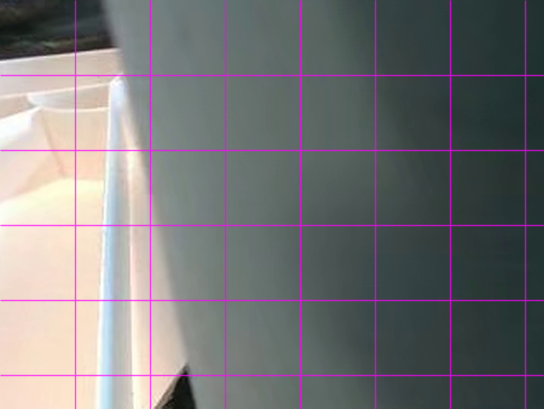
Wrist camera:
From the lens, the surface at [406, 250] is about 46 mm away.
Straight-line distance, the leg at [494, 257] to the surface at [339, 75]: 16 mm.
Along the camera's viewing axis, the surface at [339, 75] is 45 mm out.
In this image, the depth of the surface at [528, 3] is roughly 40 mm.
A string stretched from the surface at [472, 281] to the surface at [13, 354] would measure 195 mm.
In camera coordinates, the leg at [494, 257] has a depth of 44 mm.
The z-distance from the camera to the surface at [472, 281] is 45 mm.
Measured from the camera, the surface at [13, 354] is 212 mm away.
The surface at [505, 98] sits 41 mm from the camera.
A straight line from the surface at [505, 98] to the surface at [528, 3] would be 6 mm long.
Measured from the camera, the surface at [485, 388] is 47 mm away.
